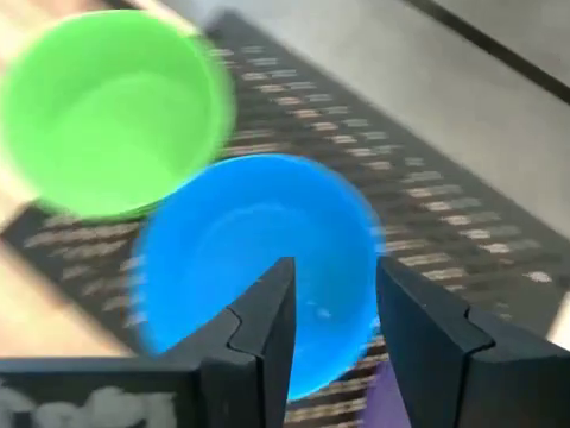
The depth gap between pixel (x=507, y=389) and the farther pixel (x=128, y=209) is 6 inches.
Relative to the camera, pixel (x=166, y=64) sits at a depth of 10 inches.
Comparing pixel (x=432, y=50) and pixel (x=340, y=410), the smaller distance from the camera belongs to pixel (x=340, y=410).
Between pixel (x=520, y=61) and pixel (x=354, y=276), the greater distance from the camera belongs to pixel (x=520, y=61).
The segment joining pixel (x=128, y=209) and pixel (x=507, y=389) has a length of 7 inches.
